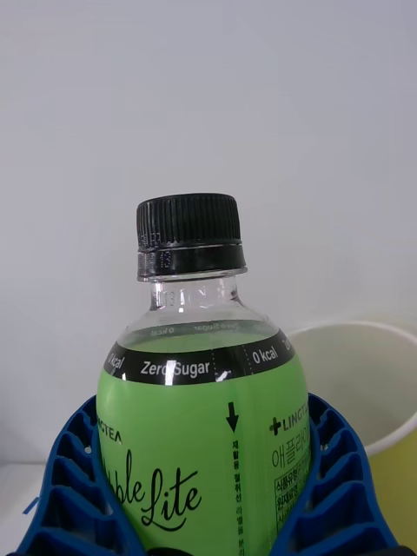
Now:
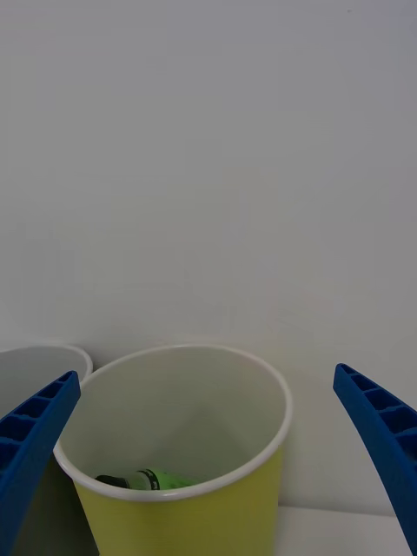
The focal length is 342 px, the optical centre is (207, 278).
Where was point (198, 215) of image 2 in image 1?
[287, 195]
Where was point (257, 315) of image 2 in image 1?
[371, 276]
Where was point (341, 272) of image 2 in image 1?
out of view
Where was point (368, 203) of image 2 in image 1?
out of view
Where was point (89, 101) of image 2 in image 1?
[165, 127]
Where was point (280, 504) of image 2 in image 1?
out of view
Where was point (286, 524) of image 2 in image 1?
out of view
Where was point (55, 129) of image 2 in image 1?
[145, 160]
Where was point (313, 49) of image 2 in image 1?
out of view
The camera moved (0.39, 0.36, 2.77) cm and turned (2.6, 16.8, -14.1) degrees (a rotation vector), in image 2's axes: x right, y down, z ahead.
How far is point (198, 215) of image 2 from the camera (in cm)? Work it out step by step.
In image 1: (287, 195)
Lens distortion: small
Without the rotation = (287, 195) rotated by (-2.6, -16.8, 14.1) degrees = (201, 223)
Shift in y = 223 - 215 = 8 px, too small to triangulate
Depth by eye ~ 34.9 cm
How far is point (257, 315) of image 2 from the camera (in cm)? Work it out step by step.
In image 1: (371, 276)
Lens distortion: small
Without the rotation = (371, 276) rotated by (-2.6, -16.8, 14.1) degrees = (255, 316)
Shift in x = 255 - 257 = -2 px, too small to triangulate
Depth by eye ~ 37.2 cm
